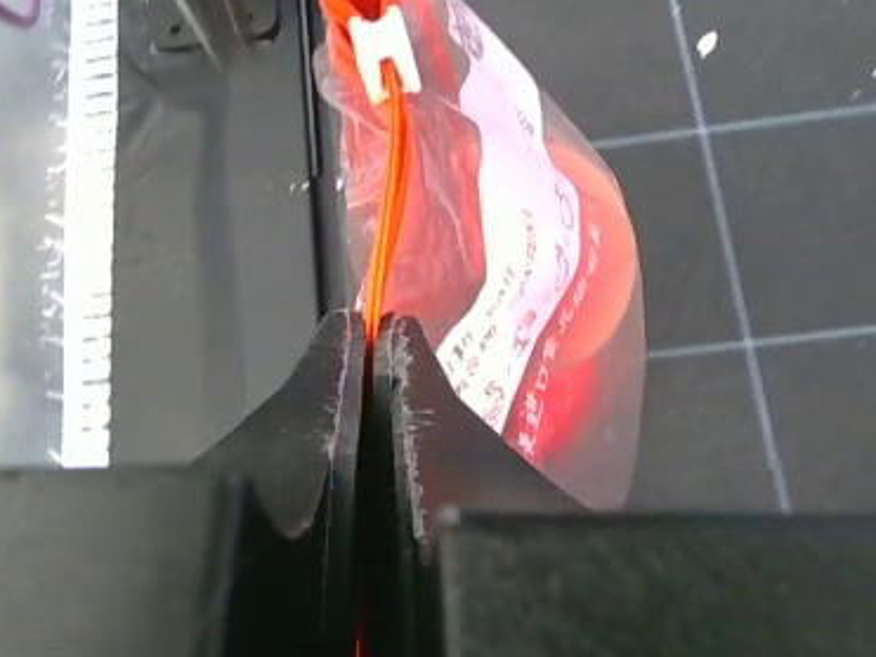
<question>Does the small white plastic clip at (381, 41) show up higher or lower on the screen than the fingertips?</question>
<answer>higher</answer>
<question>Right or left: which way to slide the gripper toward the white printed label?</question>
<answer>right</answer>
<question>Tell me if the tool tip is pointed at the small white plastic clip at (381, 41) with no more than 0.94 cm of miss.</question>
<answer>nope</answer>
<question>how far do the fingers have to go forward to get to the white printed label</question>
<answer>around 5.6 cm</answer>
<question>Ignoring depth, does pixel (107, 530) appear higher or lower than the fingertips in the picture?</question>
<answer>lower</answer>
